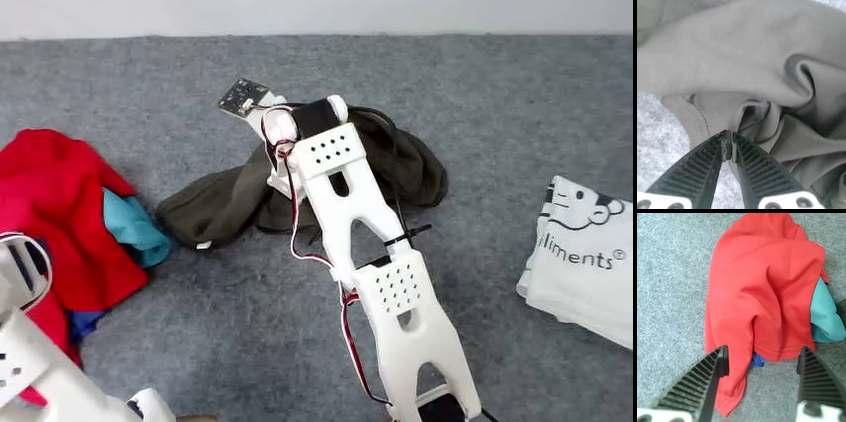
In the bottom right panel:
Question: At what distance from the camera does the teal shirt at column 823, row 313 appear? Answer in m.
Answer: 0.236 metres

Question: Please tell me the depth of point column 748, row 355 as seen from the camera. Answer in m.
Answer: 0.250 metres

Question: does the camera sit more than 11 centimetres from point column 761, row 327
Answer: yes

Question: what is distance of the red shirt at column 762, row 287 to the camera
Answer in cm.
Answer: 22.3 centimetres

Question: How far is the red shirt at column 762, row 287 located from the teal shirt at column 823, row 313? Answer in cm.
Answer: 8.0 centimetres

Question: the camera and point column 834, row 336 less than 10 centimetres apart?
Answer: no

